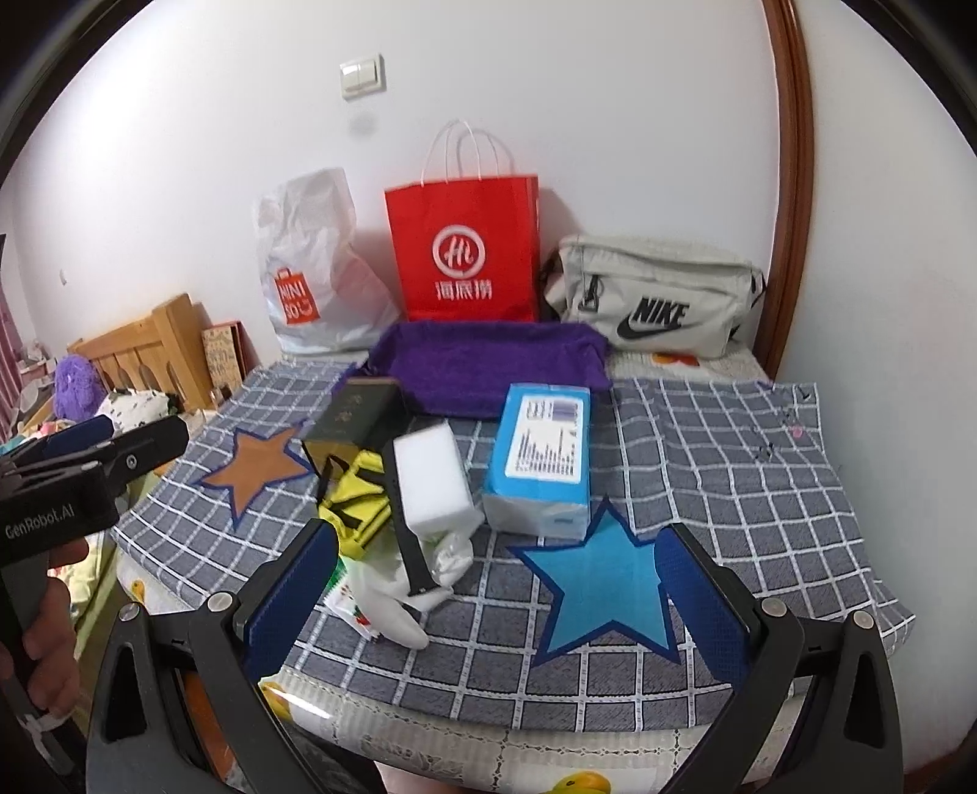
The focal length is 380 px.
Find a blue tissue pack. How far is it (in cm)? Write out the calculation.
Location: (537, 480)
Opposite edges: (491, 457), (588, 464)
Size in the image = √((588 - 491)² + (464 - 457)²) = 97 px
Actual size ≈ 8.5 cm
Depth = focal length · actual size / size in the image = 380 · 8.5 / 97 = 33.3 cm
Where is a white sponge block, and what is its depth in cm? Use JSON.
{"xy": [435, 495], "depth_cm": 27.2}
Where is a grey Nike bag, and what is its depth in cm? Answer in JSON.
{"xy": [656, 296], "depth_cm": 52.0}
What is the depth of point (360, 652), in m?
0.238
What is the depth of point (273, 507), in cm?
35.7
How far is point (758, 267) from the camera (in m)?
0.573
